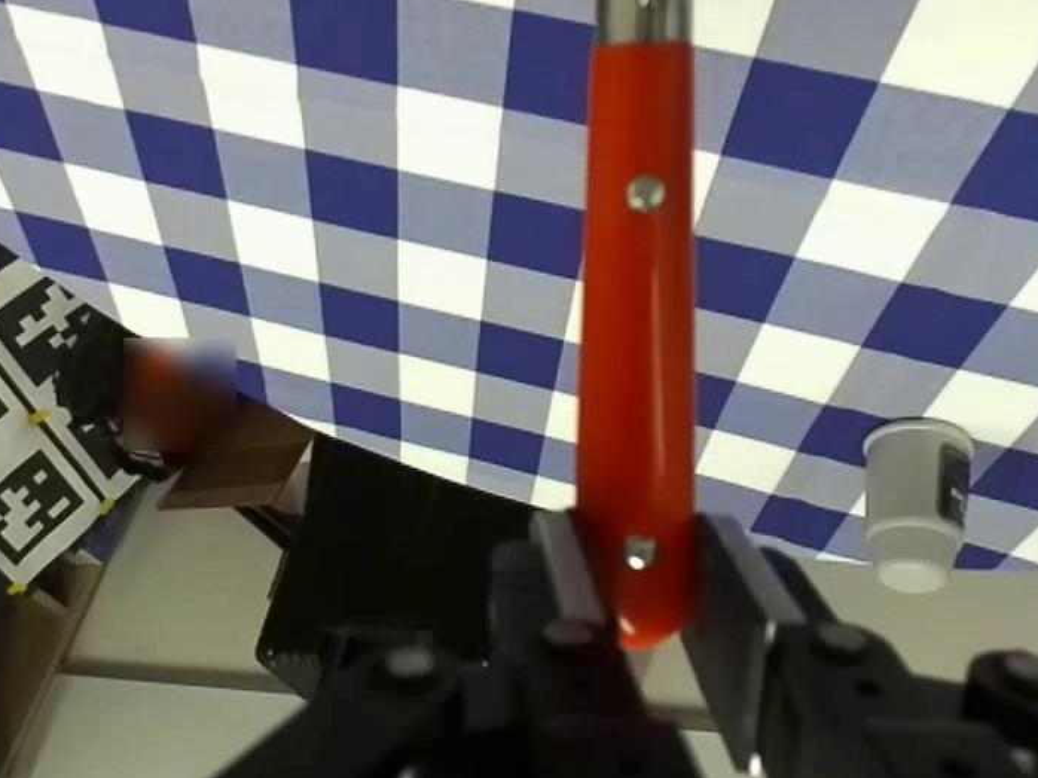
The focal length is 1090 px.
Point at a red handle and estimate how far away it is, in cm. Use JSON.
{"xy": [634, 350], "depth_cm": 15.7}
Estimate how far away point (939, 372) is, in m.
0.469
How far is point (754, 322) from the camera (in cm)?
47.2
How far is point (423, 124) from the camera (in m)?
0.426
